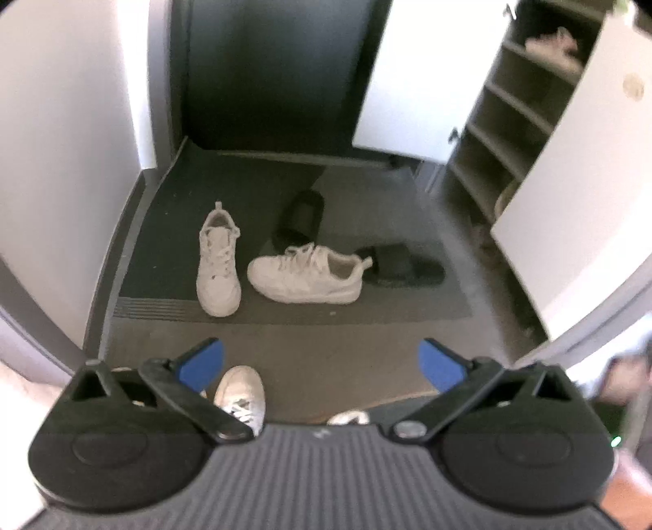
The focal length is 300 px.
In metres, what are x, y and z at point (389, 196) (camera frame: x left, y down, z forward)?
(-0.243, -0.278, 1.096)

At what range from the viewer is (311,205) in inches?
35.40

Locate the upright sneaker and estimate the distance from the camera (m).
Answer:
(217, 263), 0.666 m

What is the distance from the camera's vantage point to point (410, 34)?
654mm

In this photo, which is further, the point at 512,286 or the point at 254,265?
the point at 512,286

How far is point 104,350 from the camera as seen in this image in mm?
542

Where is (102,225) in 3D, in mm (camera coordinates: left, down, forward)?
(559, -114, 604)

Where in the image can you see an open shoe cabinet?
(501, 135)

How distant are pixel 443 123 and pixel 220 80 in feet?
2.62

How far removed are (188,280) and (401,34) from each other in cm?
90.7

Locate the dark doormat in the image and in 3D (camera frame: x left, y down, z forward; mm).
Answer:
(162, 244), at (450, -73, 755)

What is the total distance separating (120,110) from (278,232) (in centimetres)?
60.4

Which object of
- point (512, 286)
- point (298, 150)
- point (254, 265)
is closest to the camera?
point (254, 265)

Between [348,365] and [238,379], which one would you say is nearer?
[238,379]

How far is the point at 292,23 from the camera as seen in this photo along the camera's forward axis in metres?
0.75

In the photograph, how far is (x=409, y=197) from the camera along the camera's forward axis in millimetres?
1120

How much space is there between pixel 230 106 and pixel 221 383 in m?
0.93

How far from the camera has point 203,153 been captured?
1019 millimetres

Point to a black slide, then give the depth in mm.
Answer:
(299,220), 841 mm

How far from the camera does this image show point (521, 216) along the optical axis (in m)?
0.70

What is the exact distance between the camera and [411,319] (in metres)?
0.78
